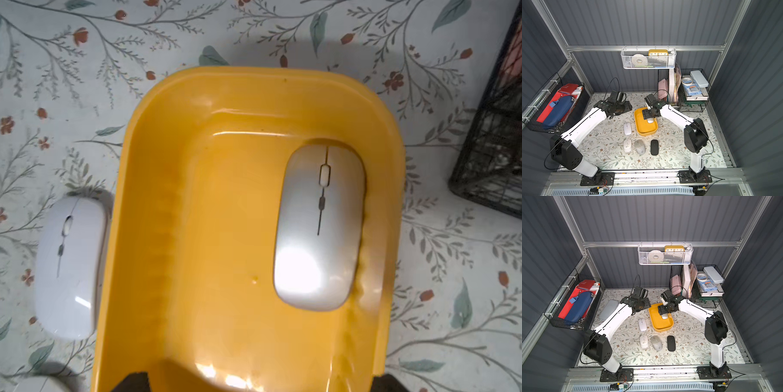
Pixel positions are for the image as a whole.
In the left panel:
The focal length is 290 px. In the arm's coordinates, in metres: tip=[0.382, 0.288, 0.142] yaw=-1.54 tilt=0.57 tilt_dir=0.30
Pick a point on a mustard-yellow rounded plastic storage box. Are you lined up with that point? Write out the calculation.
Mustard-yellow rounded plastic storage box: pixel (137, 247)
Where the gripper would land: (292, 308)
Error right in the image ≈ -0.099 m
Error up in the image ≈ 0.043 m
Image right, in the arm's axes = (cos(yaw), sin(yaw)) = (cos(-1.54), sin(-1.54)) = (0.031, -1.000)
Image up, in the arm's axes = (-sin(yaw), cos(yaw)) = (1.000, 0.031)
Move = error right × image right + error up × image up = -0.099 × (0.031, -1.000) + 0.043 × (1.000, 0.031) = (0.040, 0.100) m
Goal = tip + move = (0.382, 0.288) + (0.040, 0.100) = (0.422, 0.388) m
Distance to move = √(0.040² + 0.100²) = 0.108 m
Lined up (within 0.02 m)? 0.108 ≥ 0.02, so no
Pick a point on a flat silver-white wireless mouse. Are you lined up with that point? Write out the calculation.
Flat silver-white wireless mouse: pixel (320, 226)
Where the gripper would land: (292, 308)
Error right in the image ≈ 0.021 m
Error up in the image ≈ 0.057 m
Image right, in the arm's axes = (cos(yaw), sin(yaw)) = (cos(-1.54), sin(-1.54)) = (0.031, -1.000)
Image up, in the arm's axes = (-sin(yaw), cos(yaw)) = (1.000, 0.031)
Move = error right × image right + error up × image up = 0.021 × (0.031, -1.000) + 0.057 × (1.000, 0.031) = (0.058, -0.019) m
Goal = tip + move = (0.382, 0.288) + (0.058, -0.019) = (0.440, 0.269) m
Distance to move = √(0.058² + (-0.019)²) = 0.061 m
Lined up (within 0.02 m)? 0.061 ≥ 0.02, so no
